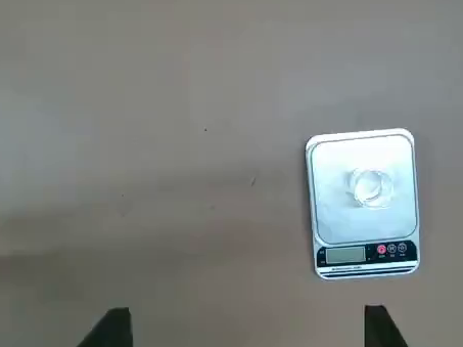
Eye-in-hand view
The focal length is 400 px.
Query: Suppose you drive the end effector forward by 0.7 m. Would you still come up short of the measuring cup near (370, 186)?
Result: No.
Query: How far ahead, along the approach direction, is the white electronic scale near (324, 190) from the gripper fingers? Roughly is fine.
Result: Approximately 38 cm.
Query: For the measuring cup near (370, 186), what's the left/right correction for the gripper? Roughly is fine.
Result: 14 cm to the right.
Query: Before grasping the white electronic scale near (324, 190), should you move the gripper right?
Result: Yes.
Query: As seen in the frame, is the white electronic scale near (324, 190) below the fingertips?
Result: No.
